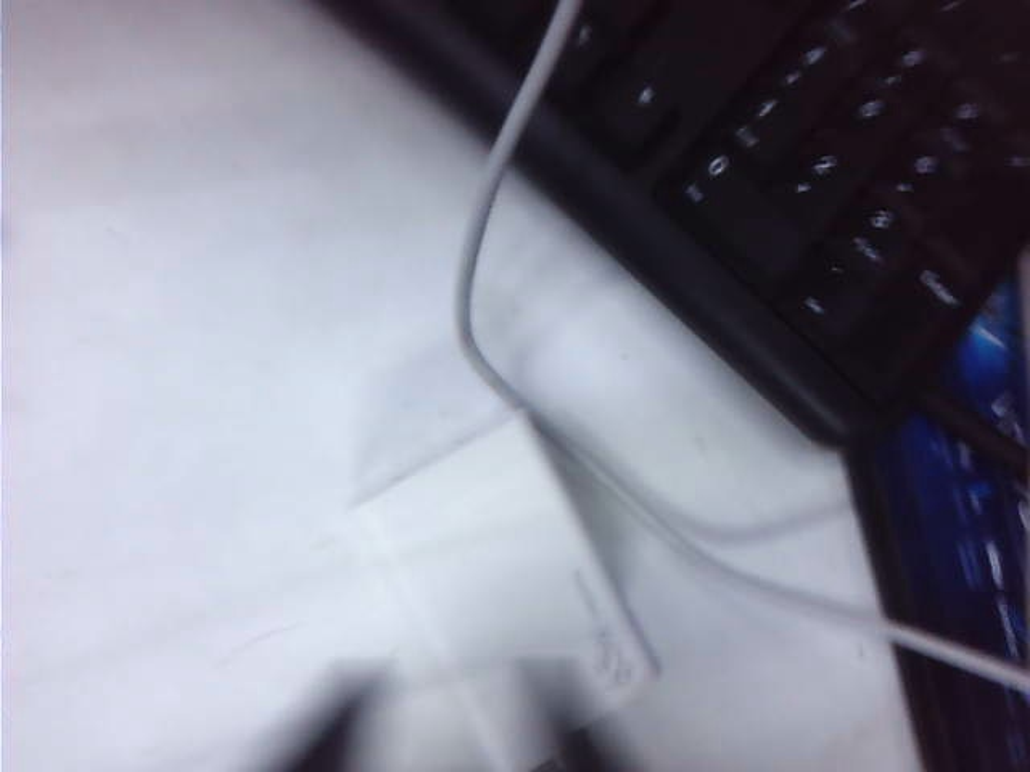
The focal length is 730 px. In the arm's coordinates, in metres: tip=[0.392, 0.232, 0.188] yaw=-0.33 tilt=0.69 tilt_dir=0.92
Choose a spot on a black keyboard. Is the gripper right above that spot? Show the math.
Black keyboard: pixel (802, 168)
Where the gripper would land: (405, 573)
Offset right in the image: about 0.090 m
Offset up in the image: about 0.098 m
Image right, in the arm's axes = (cos(yaw), sin(yaw)) = (cos(-0.33), sin(-0.33)) = (0.946, -0.324)
Image up, in the arm's axes = (-sin(yaw), cos(yaw)) = (0.324, 0.946)
Move = offset right * image right + offset up * image up = 0.090 * (0.946, -0.324) + 0.098 * (0.324, 0.946) = (0.117, 0.064) m
New position = tip + move = (0.392, 0.232) + (0.117, 0.064) = (0.509, 0.296) m
Length of the move = sqrt(0.117^2 + 0.064^2) = 0.133 m
Lined up (within 0.02 m)? 0.133 >= 0.02, so no
